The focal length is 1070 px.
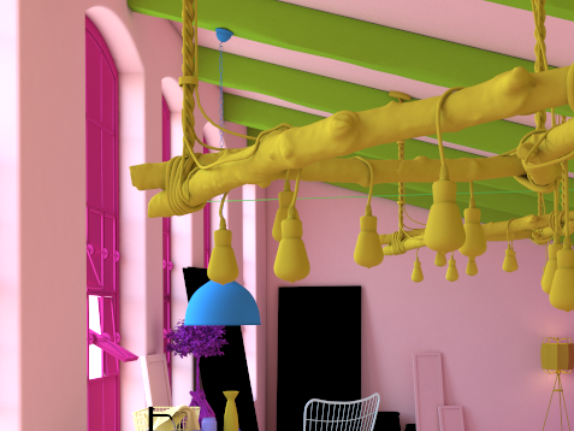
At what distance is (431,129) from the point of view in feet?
8.75

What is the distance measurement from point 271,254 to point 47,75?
9.39 m

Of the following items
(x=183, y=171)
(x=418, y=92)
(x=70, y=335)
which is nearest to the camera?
(x=183, y=171)

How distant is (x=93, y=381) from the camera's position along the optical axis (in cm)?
704

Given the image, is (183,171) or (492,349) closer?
(183,171)

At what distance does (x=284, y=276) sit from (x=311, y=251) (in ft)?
39.1

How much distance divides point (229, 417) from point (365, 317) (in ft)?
23.2

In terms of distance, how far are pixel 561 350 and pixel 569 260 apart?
11.4 meters

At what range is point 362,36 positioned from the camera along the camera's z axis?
23.6ft

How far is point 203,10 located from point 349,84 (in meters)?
2.21

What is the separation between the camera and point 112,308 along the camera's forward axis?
7632 millimetres

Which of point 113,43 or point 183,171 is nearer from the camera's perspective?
point 183,171

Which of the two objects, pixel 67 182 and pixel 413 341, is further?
pixel 413 341

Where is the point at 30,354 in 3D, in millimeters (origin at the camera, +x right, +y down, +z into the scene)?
(-1260, 684, 5237)

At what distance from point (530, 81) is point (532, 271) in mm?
12397

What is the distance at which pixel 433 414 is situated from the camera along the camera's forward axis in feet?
46.9

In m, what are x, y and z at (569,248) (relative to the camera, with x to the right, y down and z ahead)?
(0.80, 0.09, 3.01)

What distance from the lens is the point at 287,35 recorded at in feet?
23.8

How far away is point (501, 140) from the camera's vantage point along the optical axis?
9.06m

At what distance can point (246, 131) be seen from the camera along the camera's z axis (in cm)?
1312

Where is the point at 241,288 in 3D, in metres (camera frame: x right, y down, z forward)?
(-0.30, 0.49, 7.12)

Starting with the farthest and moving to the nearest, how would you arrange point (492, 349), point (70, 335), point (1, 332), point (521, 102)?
1. point (492, 349)
2. point (70, 335)
3. point (1, 332)
4. point (521, 102)

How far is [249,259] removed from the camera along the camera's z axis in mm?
13878
